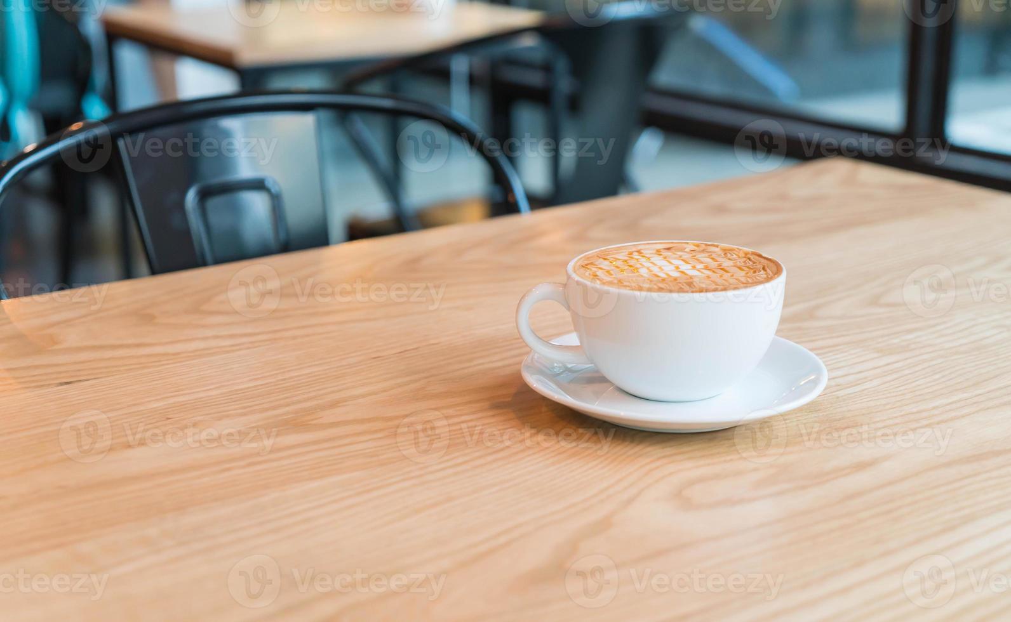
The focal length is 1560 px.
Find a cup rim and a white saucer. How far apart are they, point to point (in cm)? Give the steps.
Cup rim: pixel (691, 294), depth ≈ 76.0 cm
White saucer: pixel (710, 414), depth ≈ 76.8 cm
Offset in the image plane ≈ 6.0 cm
Depth offset = 76.8 - 76.0 = 0.8 cm
Straight-line distance = √(offset in the image plane² + depth offset²) = √(6.0² + 0.8²) = 6.1 cm
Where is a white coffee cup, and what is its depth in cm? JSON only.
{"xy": [661, 333], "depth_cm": 76.6}
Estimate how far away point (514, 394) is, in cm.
83.1
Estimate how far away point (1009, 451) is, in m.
0.754
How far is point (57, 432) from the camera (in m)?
0.787
